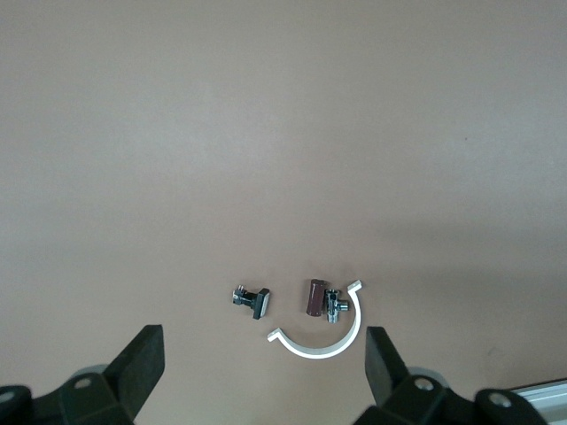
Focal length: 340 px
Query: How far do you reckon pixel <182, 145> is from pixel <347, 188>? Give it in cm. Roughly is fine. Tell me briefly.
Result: Roughly 31 centimetres.
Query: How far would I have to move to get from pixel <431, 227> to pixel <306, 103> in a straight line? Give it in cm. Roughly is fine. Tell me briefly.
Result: 31 centimetres
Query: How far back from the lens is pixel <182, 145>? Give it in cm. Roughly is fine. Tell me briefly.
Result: 62 centimetres from the camera.
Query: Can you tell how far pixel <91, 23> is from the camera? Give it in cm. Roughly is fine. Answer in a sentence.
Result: It's 61 centimetres away.
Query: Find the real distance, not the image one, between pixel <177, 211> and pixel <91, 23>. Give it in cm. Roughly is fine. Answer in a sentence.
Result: My estimate is 37 centimetres.
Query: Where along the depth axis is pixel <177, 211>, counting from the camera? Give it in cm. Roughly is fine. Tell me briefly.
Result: About 64 centimetres.
